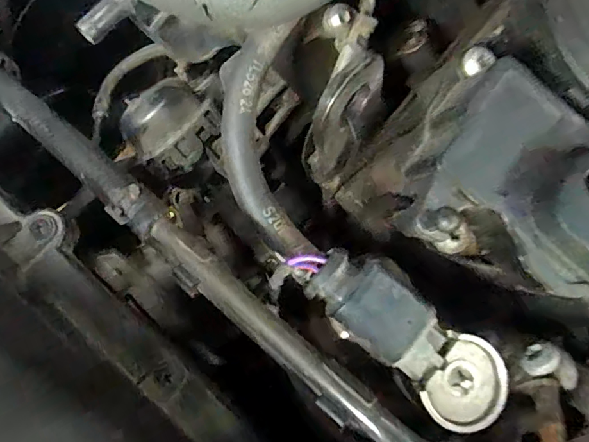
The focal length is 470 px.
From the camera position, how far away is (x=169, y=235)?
17.6 cm

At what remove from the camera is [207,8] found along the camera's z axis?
17.4 centimetres

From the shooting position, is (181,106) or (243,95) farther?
(181,106)

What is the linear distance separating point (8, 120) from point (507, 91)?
11.33 inches

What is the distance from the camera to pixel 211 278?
0.170 m

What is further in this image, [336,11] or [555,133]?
[336,11]

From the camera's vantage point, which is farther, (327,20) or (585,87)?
(327,20)

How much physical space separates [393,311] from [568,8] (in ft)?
0.382

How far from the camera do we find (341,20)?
0.704 feet

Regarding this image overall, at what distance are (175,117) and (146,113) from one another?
0.049 feet

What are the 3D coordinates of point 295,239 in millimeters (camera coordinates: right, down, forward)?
(0, 6, 198)

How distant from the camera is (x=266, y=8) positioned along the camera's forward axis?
0.570 ft

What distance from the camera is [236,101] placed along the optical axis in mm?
197

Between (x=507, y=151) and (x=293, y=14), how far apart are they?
0.093 m

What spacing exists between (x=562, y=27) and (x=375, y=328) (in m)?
0.117

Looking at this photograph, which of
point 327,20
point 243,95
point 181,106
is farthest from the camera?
point 181,106

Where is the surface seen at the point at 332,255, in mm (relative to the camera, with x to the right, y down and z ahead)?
(12, 10, 155)

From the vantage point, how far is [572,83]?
160mm

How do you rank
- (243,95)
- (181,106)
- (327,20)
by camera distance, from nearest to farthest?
(243,95) < (327,20) < (181,106)

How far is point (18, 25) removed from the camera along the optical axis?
36.2cm

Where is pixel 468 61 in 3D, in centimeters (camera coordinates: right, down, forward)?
(6.6, -6.1, 17.8)

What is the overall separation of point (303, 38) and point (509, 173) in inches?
4.99

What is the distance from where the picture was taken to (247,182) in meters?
0.200
